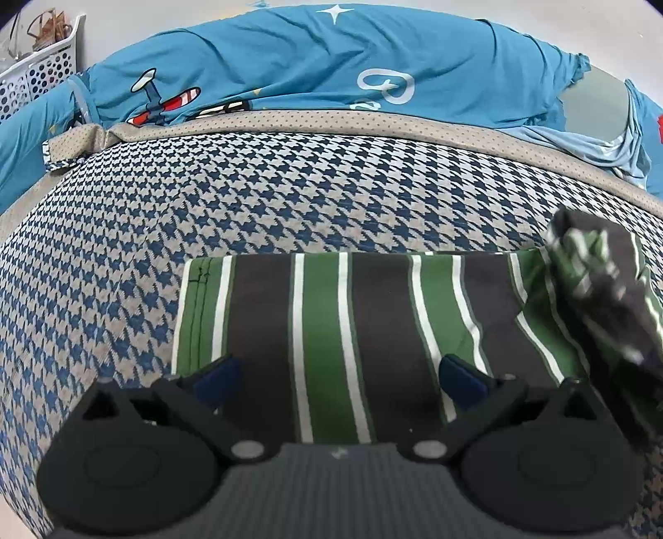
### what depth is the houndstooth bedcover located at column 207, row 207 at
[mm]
266

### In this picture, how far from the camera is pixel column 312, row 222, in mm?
248

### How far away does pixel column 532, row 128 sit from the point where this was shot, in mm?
302

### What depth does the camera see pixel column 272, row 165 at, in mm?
302

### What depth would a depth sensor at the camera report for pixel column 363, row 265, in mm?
201

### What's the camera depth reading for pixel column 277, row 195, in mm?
272

